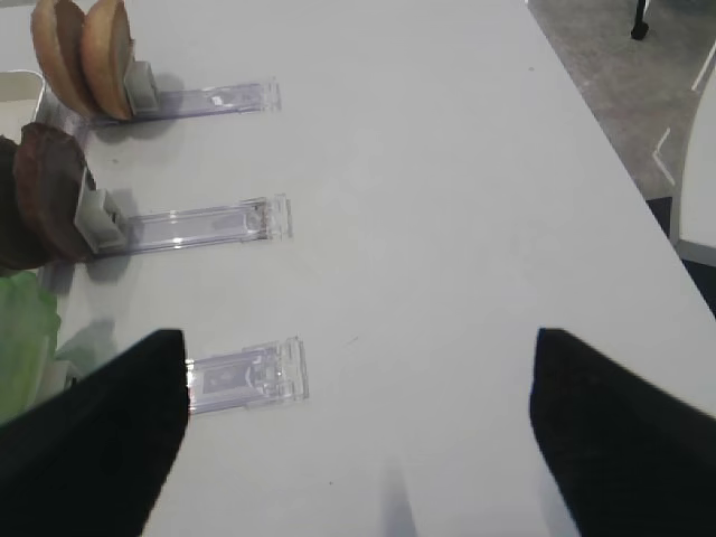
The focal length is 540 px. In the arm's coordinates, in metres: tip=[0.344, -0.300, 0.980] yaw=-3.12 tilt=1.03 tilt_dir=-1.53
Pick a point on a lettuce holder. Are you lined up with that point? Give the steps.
Lettuce holder: at (239, 375)
Spot straight below the gripper: below the image
Gap right in the image ≈ -0.081 m
Gap up in the image ≈ 0.092 m
Image right, in the arm's axes = (cos(yaw), sin(yaw)) = (cos(-3.12), sin(-3.12)) = (-1.000, -0.022)
Image up, in the arm's axes = (-sin(yaw), cos(yaw)) = (0.022, -1.000)
Move = gap right · image right + gap up · image up = -0.081 · (-1.000, -0.022) + 0.092 · (0.022, -1.000) = (0.083, -0.090) m
New position = tip + move = (0.344, -0.300) + (0.083, -0.090) = (0.427, -0.390) m
Distance to move = √(0.083² + (-0.090)²) = 0.122 m
Lined up (within 0.02 m)? 0.122 ≥ 0.02, so no
